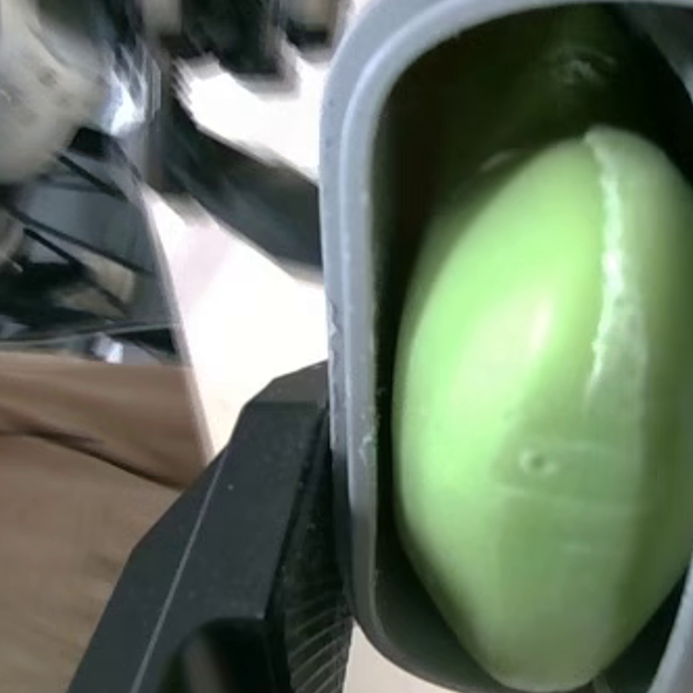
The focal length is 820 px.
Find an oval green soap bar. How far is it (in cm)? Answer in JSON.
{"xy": [550, 410], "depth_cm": 5.5}
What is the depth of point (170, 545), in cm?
6.2
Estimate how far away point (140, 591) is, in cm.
6.0
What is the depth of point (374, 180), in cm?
6.1
